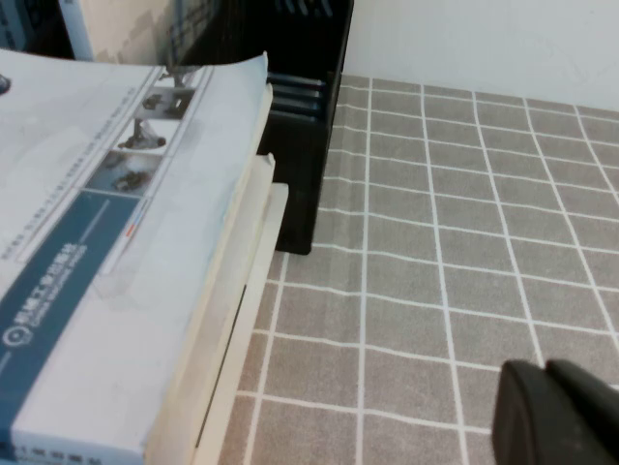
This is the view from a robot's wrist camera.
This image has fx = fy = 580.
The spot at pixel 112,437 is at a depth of 5.6 inches.
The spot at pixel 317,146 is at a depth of 12.3 inches.
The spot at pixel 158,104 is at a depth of 9.9 inches.
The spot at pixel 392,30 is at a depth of 21.3 inches.
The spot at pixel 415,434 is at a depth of 10.9 inches.
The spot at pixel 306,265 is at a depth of 14.0 inches.
